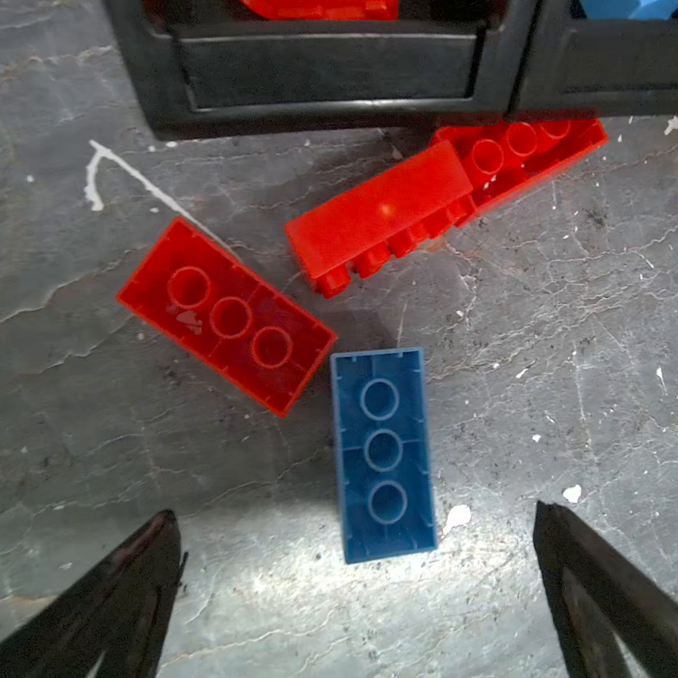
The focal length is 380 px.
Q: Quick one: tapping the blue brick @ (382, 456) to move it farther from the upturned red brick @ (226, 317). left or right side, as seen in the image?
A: left
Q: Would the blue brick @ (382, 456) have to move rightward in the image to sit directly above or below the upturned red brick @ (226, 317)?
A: no
